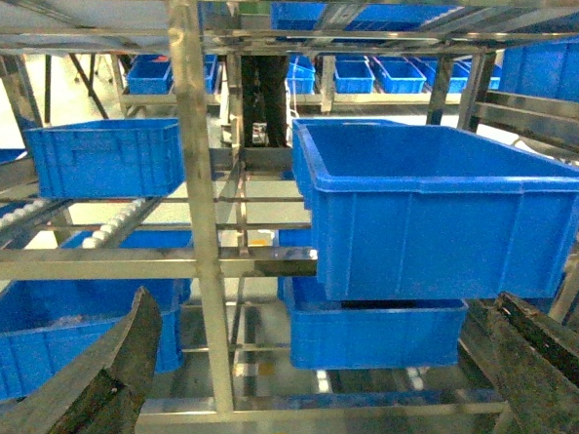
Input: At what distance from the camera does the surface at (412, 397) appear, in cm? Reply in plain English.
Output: The surface at (412, 397) is at a depth of 91.1 cm.
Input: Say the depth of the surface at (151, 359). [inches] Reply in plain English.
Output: The surface at (151, 359) sits 3.7 in from the camera.
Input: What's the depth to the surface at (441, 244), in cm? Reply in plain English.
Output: Seen from the camera, the surface at (441, 244) lies at a depth of 49.3 cm.
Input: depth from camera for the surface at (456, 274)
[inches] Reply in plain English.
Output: In camera coordinates, the surface at (456, 274) has a depth of 20.2 in.
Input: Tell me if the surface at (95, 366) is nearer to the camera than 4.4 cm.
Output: Nope.
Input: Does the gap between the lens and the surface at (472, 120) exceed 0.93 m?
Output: Yep.
